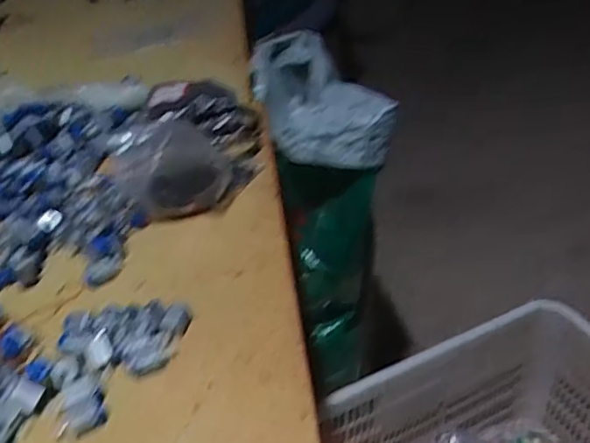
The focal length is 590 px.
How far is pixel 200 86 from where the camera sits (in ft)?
2.486

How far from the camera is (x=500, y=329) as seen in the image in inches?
40.13

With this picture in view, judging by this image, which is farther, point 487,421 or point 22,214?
point 487,421

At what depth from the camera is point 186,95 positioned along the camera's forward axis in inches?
30.09

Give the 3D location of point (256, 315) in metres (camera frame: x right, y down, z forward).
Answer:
(-0.032, 0.078, 0.485)

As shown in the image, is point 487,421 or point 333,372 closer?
point 333,372

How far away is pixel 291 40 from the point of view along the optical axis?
1046 mm

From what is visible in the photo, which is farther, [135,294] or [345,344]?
[345,344]

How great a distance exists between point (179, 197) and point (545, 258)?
1261 millimetres

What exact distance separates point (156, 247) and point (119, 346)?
12.7 cm

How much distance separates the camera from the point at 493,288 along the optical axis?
5.160 feet

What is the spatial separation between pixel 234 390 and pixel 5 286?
0.261m

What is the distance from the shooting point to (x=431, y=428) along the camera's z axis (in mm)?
1047

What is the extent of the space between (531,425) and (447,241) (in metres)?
0.512

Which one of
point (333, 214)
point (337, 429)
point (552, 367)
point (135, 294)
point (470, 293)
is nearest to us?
point (135, 294)

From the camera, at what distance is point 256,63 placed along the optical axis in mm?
1057

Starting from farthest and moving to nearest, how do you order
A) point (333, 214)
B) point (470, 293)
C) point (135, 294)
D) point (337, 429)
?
1. point (470, 293)
2. point (337, 429)
3. point (333, 214)
4. point (135, 294)

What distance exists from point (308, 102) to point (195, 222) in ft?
0.856

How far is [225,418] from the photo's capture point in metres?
0.410

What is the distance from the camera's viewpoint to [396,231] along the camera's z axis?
4.659 ft

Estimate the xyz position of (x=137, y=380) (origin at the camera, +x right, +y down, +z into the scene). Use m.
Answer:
(-0.119, 0.120, 0.443)

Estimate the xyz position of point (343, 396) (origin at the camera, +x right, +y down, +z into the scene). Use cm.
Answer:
(7.5, 27.0, 90.8)

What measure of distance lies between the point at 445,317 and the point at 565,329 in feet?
1.697
